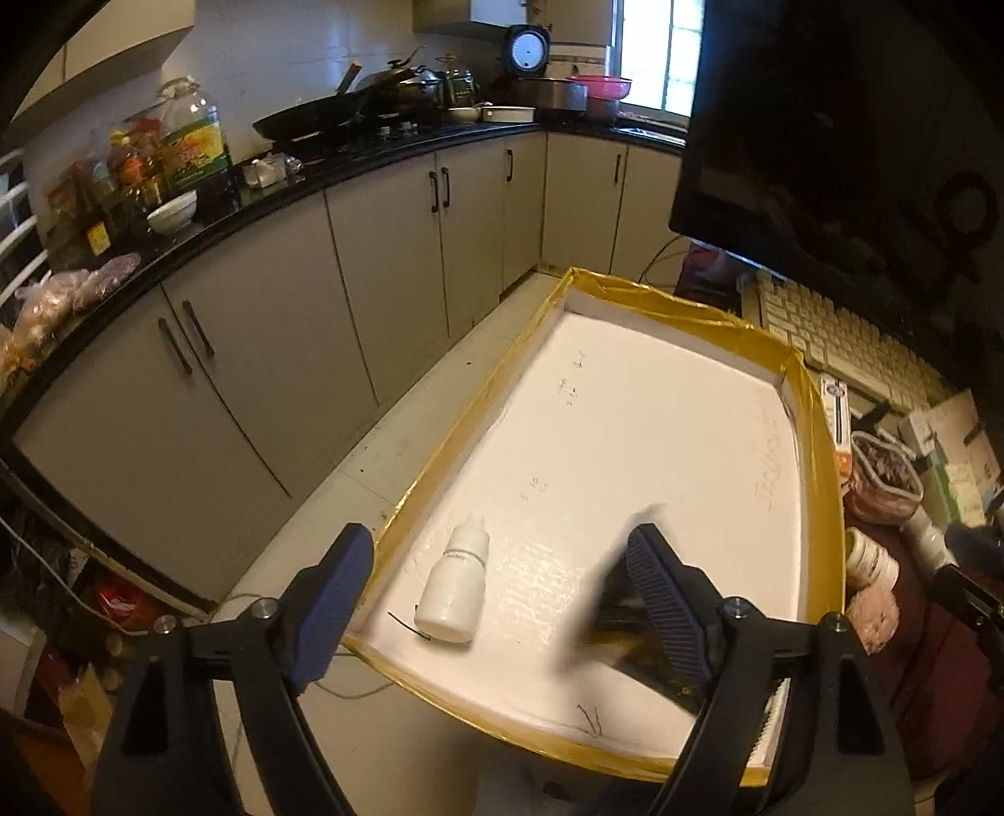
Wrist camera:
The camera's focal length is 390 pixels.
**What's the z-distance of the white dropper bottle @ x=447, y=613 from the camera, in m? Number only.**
0.145

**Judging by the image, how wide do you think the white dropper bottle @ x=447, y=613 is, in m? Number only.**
0.025

